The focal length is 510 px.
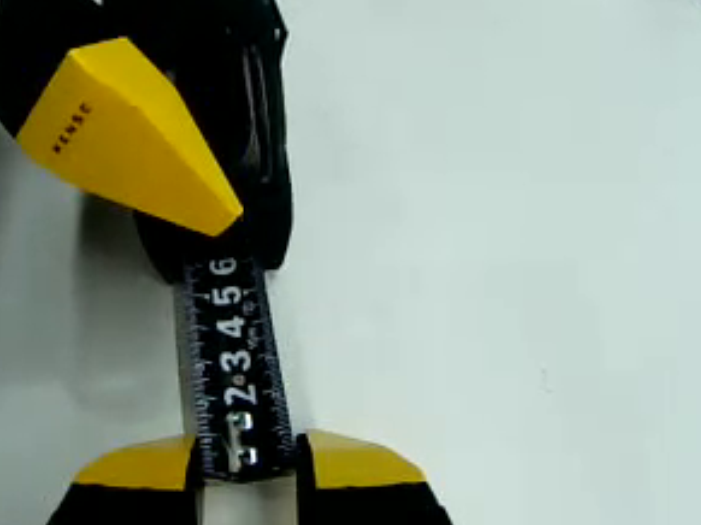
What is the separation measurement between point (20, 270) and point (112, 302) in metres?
0.038

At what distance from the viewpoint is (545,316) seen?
0.538ft

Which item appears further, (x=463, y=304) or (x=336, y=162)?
(x=336, y=162)

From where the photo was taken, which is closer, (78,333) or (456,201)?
(78,333)

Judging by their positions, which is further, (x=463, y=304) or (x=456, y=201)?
(x=456, y=201)

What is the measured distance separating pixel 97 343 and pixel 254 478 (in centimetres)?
6.6

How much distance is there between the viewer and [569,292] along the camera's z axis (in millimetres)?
170

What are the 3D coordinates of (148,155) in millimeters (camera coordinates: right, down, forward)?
(-40, -21, 95)

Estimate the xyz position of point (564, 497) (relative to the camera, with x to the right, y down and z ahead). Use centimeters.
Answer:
(6.8, 7.1, 13.3)

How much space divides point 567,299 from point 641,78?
0.166 metres

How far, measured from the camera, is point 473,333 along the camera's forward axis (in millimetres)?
158

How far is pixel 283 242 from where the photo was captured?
0.144 m

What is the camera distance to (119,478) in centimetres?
8.2

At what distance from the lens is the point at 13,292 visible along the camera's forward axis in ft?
0.471

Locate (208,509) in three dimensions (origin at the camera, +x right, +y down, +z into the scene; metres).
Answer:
(-0.034, 0.067, 0.122)

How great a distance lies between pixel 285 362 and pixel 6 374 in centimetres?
8.7

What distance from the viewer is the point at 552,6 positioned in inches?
10.76

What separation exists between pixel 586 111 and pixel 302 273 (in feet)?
0.529

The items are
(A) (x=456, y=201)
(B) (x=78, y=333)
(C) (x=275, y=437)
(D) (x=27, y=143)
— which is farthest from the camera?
(A) (x=456, y=201)

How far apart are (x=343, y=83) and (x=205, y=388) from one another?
147 mm

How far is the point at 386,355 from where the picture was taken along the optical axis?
151 millimetres

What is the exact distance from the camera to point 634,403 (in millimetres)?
151

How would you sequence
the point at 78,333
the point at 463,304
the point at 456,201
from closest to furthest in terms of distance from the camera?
the point at 78,333 → the point at 463,304 → the point at 456,201
